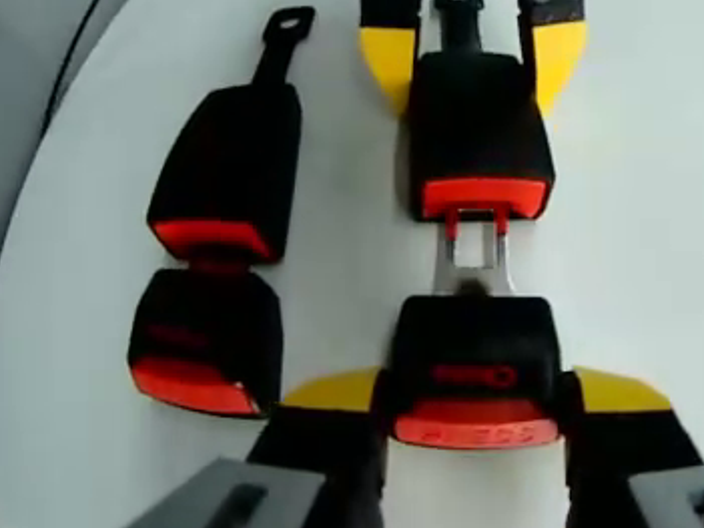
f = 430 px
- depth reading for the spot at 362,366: 14.3 cm
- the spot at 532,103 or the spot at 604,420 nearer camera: the spot at 604,420
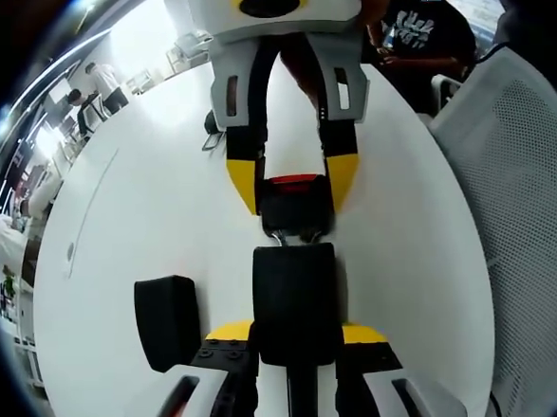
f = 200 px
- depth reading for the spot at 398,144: 19.2 cm
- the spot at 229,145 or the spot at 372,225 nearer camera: the spot at 229,145
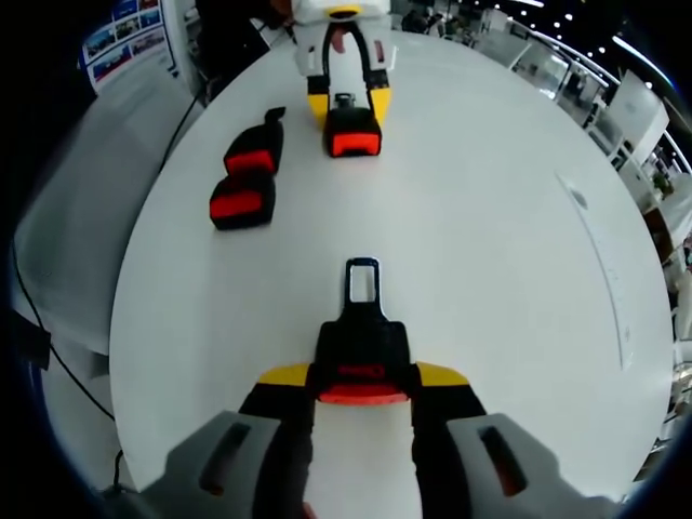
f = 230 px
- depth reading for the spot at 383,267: 15.6 cm
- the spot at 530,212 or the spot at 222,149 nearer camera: the spot at 530,212
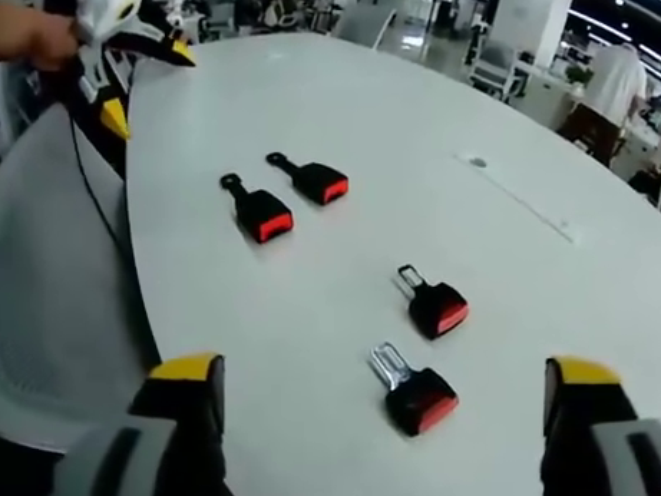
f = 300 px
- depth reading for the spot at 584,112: 177.9 cm
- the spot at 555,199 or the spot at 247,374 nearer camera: the spot at 247,374
